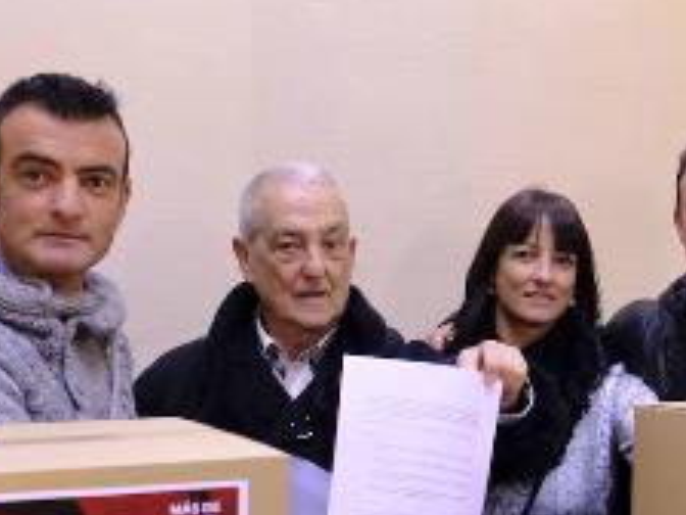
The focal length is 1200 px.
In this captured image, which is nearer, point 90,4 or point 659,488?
point 659,488

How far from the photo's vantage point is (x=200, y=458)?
82cm

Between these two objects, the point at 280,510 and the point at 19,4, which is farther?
the point at 19,4

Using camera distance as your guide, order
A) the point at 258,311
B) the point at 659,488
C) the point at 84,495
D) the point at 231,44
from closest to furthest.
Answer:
1. the point at 84,495
2. the point at 659,488
3. the point at 258,311
4. the point at 231,44

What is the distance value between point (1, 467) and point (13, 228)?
0.71 m

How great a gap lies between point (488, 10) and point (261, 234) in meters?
0.81

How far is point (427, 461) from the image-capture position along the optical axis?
1.08 metres

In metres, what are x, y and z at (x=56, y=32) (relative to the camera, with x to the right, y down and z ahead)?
(-0.41, -0.32, 1.92)

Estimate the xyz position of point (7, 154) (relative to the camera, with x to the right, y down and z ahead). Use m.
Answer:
(-0.37, -0.11, 1.47)

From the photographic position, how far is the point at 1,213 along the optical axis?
1474mm

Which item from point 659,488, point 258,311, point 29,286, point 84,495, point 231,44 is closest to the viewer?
point 84,495

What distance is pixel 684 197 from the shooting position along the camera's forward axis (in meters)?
1.87

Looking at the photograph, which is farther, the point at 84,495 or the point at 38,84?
the point at 38,84

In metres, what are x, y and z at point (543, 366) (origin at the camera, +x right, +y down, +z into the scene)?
(0.27, 0.15, 1.60)

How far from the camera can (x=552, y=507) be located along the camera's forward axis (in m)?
1.40

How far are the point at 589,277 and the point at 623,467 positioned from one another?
0.37 m

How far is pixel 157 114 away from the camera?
6.49 feet

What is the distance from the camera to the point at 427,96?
2167 mm

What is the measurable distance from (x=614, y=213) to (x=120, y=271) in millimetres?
952

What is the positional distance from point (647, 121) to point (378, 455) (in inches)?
58.3

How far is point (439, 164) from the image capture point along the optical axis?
2.18 m

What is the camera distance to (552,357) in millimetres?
1629

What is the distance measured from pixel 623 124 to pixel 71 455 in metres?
1.73
